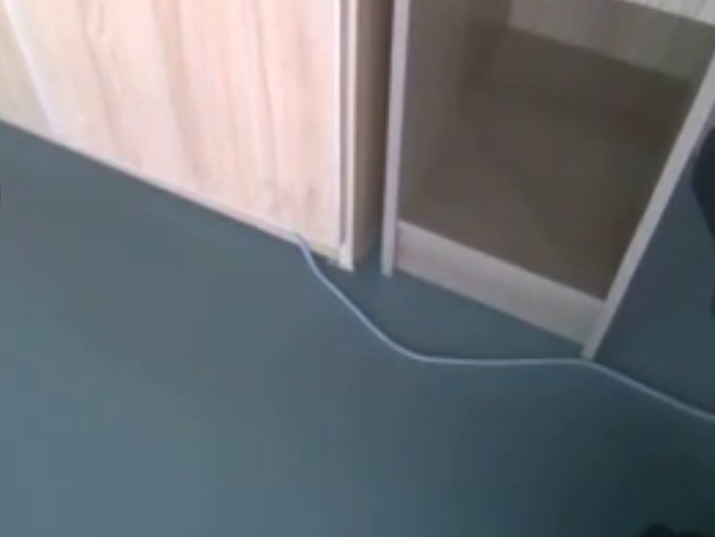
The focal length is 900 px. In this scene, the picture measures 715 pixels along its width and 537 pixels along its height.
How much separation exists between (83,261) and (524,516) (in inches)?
22.80

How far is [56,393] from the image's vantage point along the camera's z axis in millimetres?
983

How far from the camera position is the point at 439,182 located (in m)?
1.04

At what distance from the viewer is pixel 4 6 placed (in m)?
0.90

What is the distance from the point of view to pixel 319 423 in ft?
3.25

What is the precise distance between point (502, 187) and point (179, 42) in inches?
16.11

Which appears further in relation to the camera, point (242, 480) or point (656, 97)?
point (656, 97)

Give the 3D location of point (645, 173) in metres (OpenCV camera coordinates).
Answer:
(0.321, -0.108, 1.052)

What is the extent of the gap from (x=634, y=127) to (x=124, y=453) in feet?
2.29

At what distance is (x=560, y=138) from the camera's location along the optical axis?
1081 millimetres

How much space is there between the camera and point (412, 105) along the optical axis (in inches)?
34.18

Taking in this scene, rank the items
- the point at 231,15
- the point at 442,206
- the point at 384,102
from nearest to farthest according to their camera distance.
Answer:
the point at 231,15
the point at 384,102
the point at 442,206

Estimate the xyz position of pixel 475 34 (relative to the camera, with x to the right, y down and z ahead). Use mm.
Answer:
(129, -262, 1009)

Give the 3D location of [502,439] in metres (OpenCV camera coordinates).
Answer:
(0.150, 0.182, 0.996)

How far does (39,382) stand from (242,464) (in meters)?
0.25

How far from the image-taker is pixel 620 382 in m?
1.04

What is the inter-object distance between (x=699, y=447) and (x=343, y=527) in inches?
15.29

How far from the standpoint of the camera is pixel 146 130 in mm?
980

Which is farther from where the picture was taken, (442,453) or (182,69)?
(442,453)

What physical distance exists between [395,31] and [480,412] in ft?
1.46

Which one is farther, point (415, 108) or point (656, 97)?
point (656, 97)

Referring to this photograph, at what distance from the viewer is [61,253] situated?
3.547 ft

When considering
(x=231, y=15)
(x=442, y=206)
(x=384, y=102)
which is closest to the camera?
(x=231, y=15)
